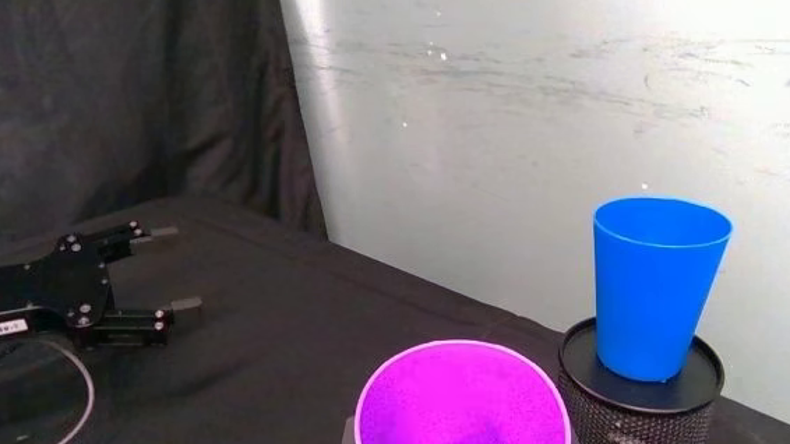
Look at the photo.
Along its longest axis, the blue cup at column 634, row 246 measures 94 mm.
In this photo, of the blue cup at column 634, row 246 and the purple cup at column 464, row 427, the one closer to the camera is the purple cup.
